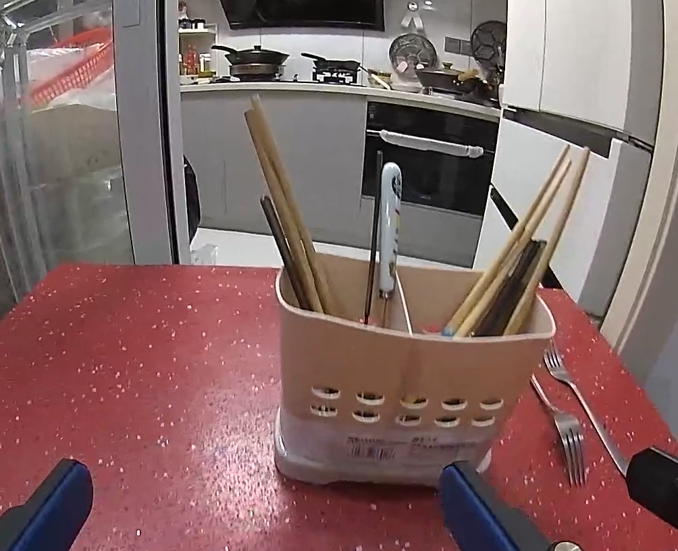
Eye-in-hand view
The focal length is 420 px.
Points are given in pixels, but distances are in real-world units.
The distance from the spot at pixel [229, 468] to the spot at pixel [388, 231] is 191 mm.
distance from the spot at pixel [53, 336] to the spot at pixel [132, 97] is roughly 330 mm
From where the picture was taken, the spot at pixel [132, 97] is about 476 mm away.
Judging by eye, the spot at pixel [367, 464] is 246 mm from the camera.
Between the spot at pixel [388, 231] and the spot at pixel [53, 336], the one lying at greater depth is the spot at pixel [53, 336].
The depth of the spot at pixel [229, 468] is 257 mm.
